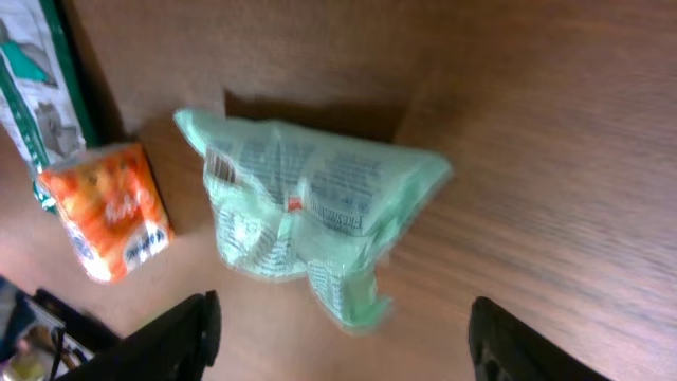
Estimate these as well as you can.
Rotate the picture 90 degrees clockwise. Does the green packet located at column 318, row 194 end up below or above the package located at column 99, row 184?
Below.

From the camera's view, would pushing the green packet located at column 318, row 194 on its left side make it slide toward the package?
No.

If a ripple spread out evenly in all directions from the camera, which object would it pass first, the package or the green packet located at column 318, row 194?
The green packet.

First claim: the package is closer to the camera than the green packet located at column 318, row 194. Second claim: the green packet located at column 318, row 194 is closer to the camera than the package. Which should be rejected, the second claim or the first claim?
The first claim.

